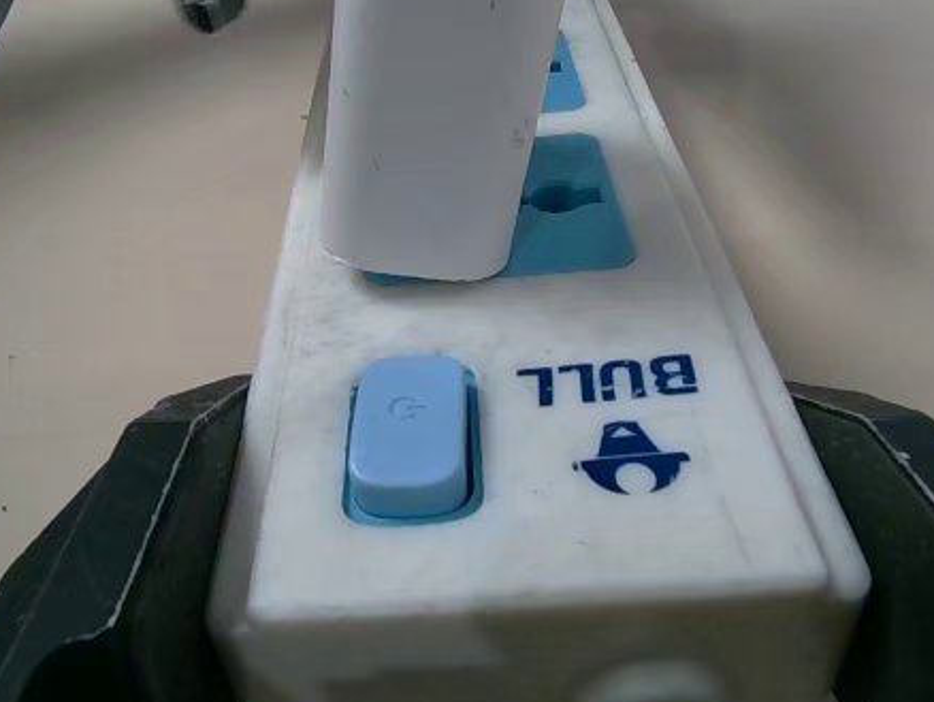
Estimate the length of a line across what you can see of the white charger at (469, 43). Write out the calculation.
Actual size ≈ 2.2 cm
Edges: (334, 34), (553, 49)
Size in pixels = √((553 - 334)² + (49 - 34)²) = 220 px
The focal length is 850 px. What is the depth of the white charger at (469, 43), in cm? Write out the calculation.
Depth = focal length · actual size / size in pixels = 850 · 2.2 / 220 = 8.5 cm
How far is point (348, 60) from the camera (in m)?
0.082
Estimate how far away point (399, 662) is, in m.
0.068
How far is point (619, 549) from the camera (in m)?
0.068
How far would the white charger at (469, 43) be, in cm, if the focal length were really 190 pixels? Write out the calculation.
Depth = focal length · actual size / size in pixels = 190 · 2.2 / 220 = 1.9 cm
